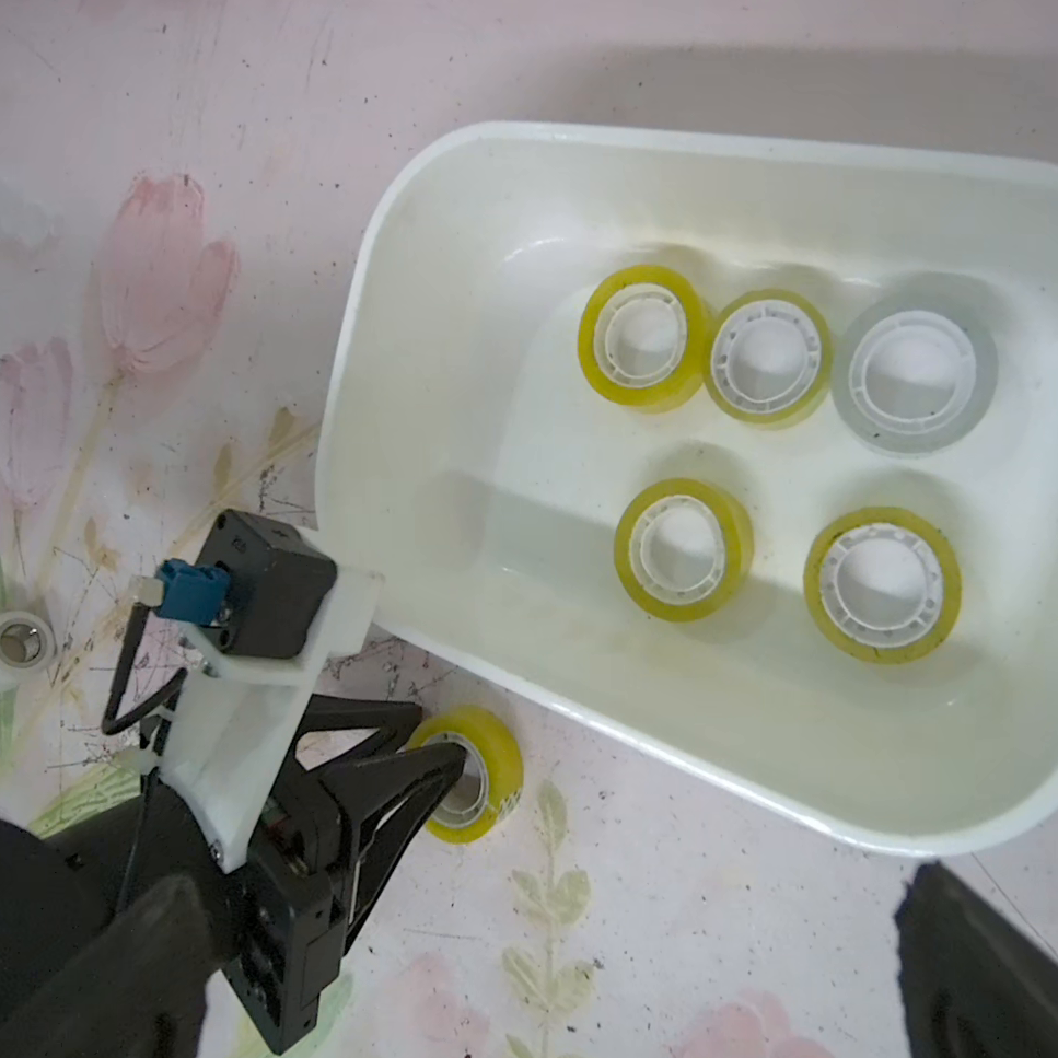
How wide is the yellow tape roll near x=682, y=539, for grasping purposes?
roughly 0.047 meters
please estimate depth for the yellow tape roll near x=682, y=539
0.275 meters or so.
